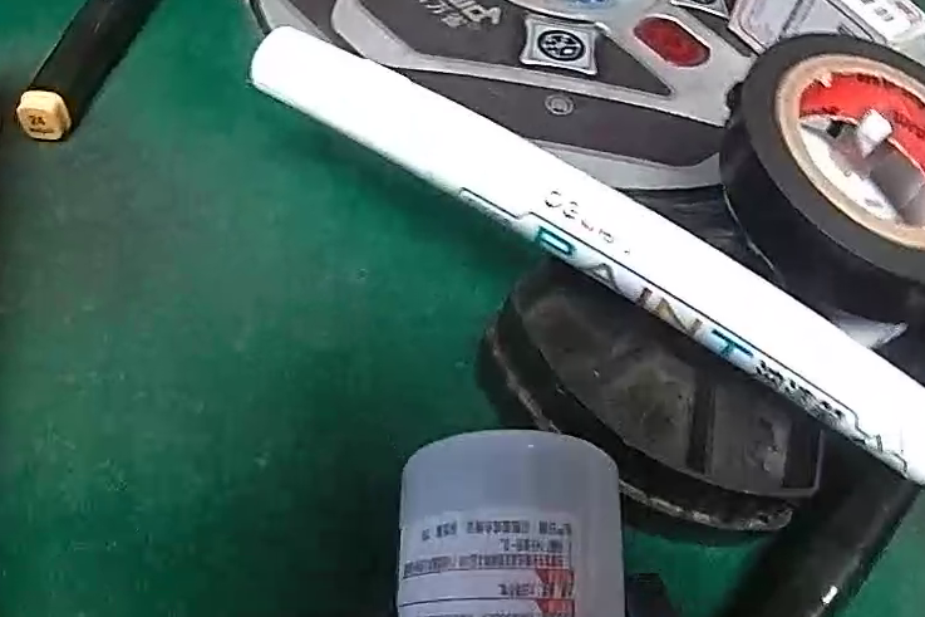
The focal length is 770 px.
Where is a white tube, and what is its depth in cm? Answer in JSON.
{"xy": [646, 259], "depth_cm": 11.9}
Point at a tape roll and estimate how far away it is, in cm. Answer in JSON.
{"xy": [870, 180], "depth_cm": 13.2}
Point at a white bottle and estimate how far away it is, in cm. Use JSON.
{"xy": [507, 520], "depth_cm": 9.9}
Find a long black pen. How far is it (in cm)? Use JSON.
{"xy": [117, 9], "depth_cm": 16.8}
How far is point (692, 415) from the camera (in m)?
0.128
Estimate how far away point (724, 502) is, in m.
0.126
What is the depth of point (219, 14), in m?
0.186
